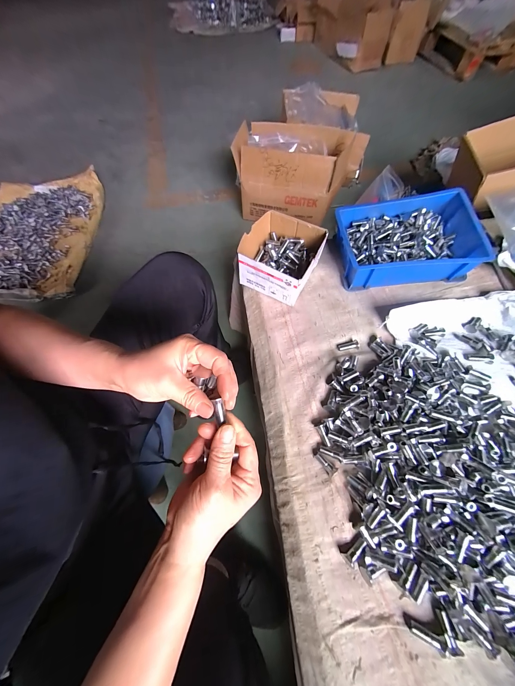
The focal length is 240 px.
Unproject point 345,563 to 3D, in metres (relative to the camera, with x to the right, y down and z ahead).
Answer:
(0.115, 0.287, 0.310)

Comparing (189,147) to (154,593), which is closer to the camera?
(154,593)

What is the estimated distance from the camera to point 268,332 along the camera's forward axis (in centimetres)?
45.9

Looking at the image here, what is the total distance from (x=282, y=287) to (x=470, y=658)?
53.4 cm

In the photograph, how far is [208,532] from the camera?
198 millimetres

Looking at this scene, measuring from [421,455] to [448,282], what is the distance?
1.235ft

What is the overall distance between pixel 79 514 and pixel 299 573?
0.285 meters

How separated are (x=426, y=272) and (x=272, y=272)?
1.009 feet

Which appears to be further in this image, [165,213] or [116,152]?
[116,152]

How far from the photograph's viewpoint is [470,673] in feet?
0.871

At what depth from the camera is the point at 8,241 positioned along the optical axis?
1.024 m

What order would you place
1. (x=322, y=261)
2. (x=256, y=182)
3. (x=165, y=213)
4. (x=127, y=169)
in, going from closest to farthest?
(x=322, y=261) < (x=256, y=182) < (x=165, y=213) < (x=127, y=169)

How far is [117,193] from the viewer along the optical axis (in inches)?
48.70

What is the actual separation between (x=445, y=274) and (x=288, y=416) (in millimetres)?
423

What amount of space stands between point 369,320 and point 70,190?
1519 mm

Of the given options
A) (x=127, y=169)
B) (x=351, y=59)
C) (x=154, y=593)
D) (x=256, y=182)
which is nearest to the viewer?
(x=154, y=593)

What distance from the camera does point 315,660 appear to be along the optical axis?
28.1cm

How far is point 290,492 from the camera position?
1.138 feet

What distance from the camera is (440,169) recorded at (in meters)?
1.213

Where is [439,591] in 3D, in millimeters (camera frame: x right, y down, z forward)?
(214, 294, 282)

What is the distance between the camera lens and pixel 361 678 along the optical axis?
0.870 ft

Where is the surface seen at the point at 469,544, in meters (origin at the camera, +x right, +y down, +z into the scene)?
(0.262, 0.249, 0.294)

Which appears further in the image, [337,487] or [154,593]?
[337,487]
